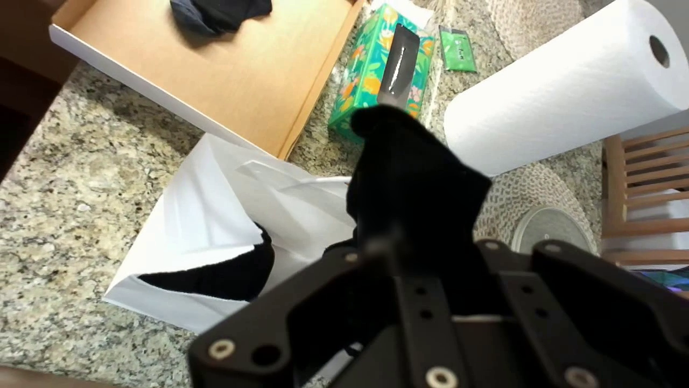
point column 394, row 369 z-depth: 8.0 centimeters
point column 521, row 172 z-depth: 73.2 centimeters
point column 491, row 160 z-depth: 62.1 centimeters
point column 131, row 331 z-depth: 47.4 centimeters
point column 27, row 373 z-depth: 43.8 centimeters
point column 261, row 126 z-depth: 61.2 centimeters
